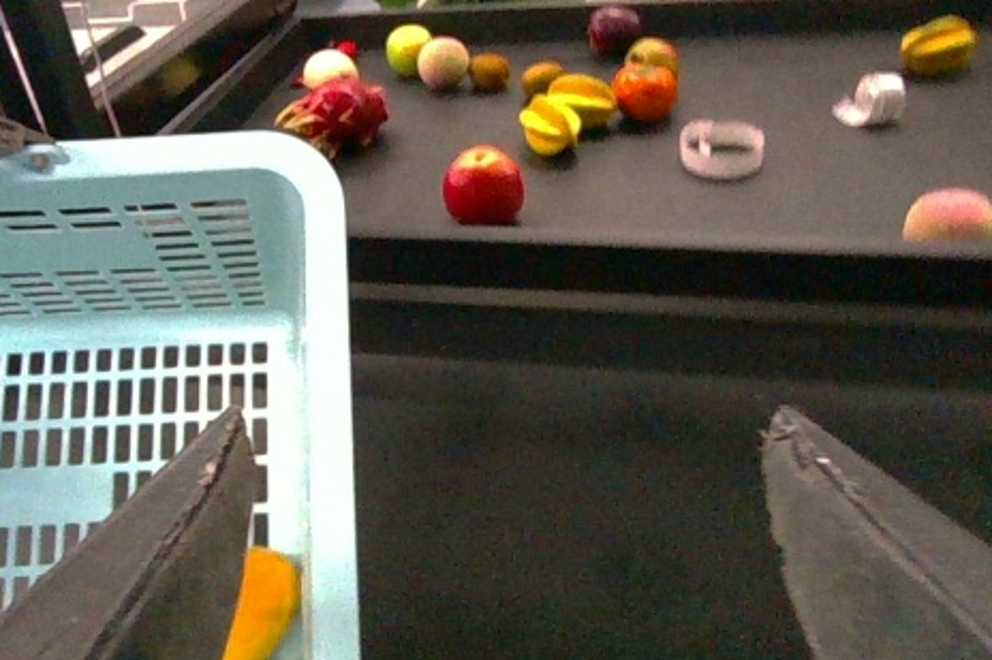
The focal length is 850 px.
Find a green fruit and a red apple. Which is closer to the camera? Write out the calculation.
Green fruit: at (409, 37), depth ≈ 136.8 cm
Red apple: at (486, 191), depth ≈ 95.1 cm
Comparison: 95.1 < 136.8
Answer: red apple
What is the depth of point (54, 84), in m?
0.825
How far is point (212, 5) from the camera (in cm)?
140.2
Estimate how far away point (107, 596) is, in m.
0.068
